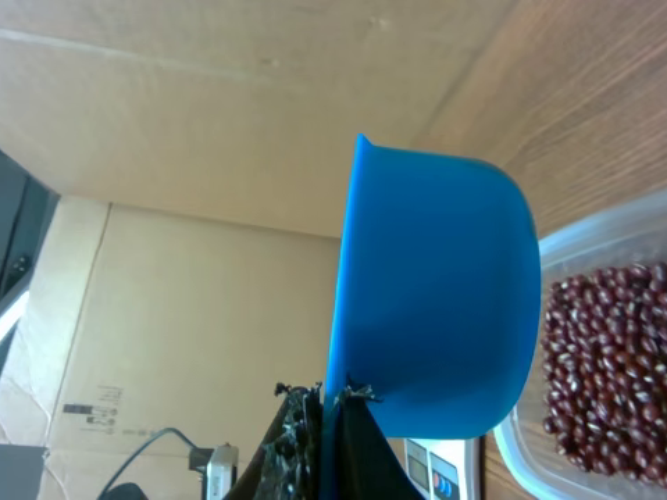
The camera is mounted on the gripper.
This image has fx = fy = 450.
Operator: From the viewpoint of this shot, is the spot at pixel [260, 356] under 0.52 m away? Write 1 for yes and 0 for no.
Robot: 0
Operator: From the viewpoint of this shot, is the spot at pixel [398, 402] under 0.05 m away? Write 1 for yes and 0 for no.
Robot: 0
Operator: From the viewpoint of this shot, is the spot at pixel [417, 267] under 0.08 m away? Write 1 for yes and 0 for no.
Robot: 0
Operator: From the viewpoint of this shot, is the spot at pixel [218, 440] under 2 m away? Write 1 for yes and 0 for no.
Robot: 1
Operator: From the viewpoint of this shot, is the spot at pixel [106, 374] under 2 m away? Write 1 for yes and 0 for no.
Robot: 1
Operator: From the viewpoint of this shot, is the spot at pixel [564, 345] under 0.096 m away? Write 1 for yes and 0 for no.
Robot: 0
